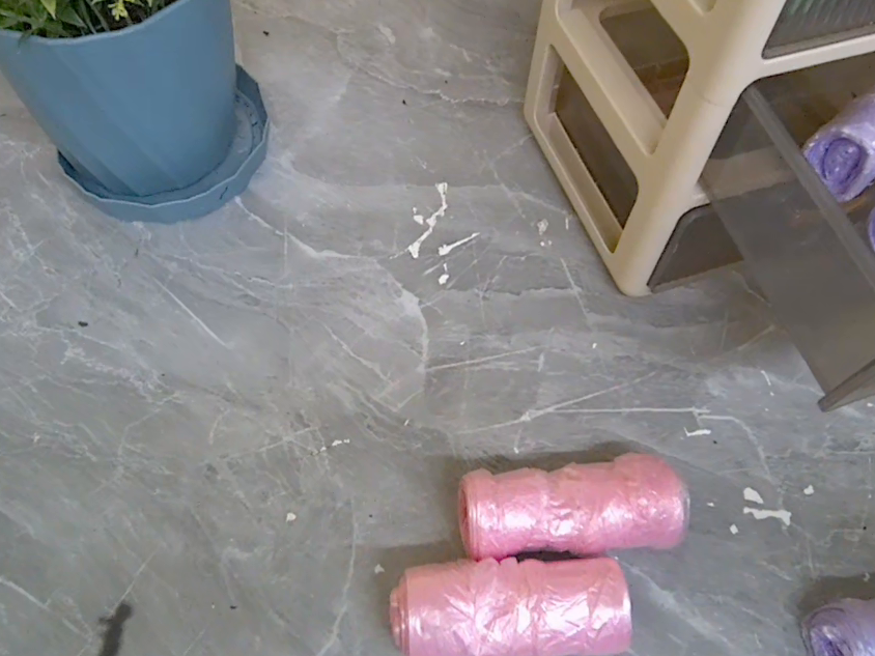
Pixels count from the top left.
The longest measurement of the pink roll at pixel (588, 510) is around 10.3cm.
The pink roll at pixel (588, 510) appears at a camera distance of 31.4cm.
